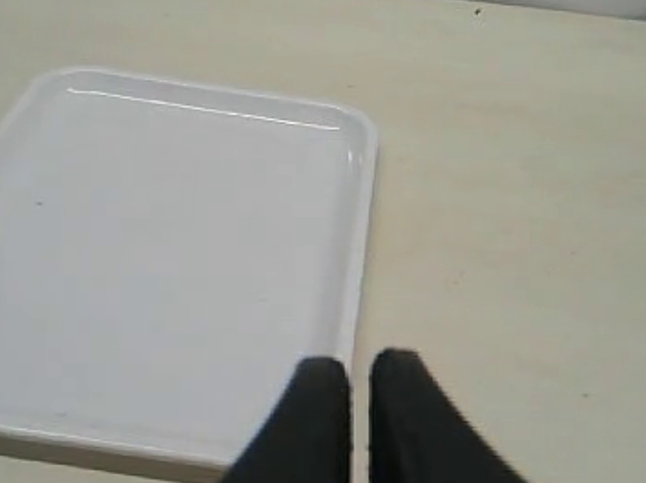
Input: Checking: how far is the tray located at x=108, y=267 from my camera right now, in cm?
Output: 41.4 centimeters
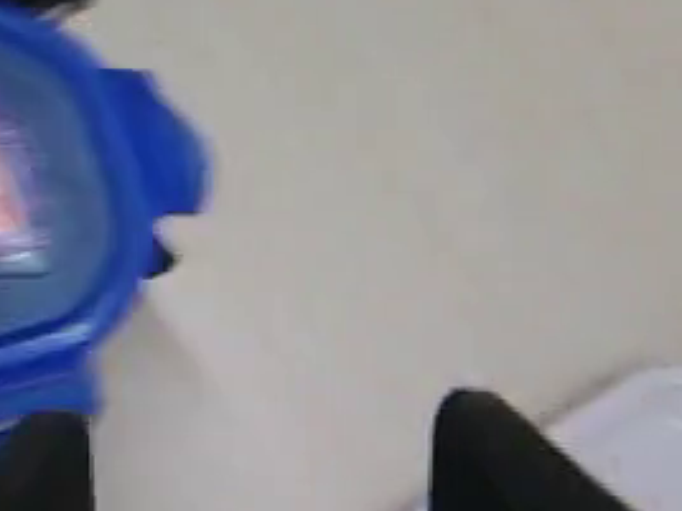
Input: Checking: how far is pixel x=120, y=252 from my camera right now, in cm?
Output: 27.1 centimeters
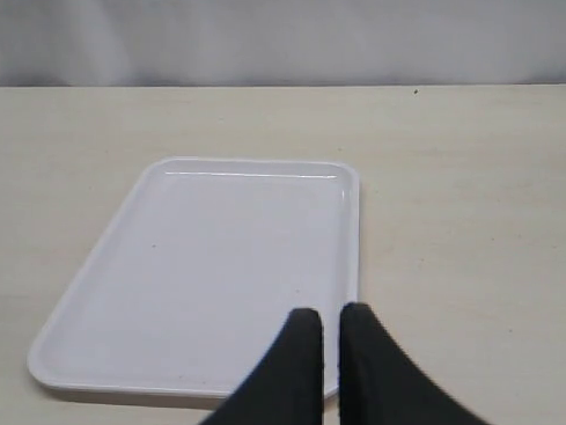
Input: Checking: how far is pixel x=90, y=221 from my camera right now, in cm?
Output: 49.7 centimeters
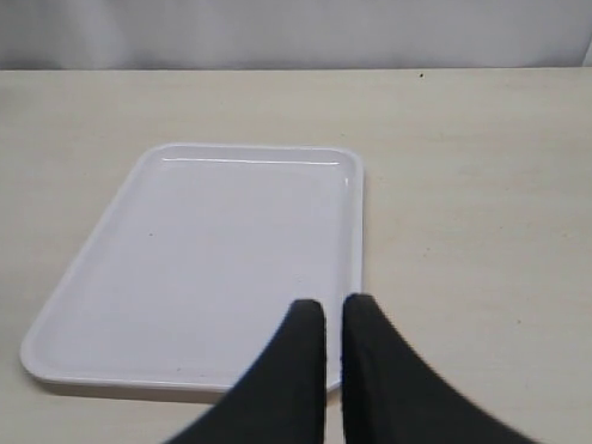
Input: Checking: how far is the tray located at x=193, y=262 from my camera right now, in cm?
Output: 44.0 centimeters
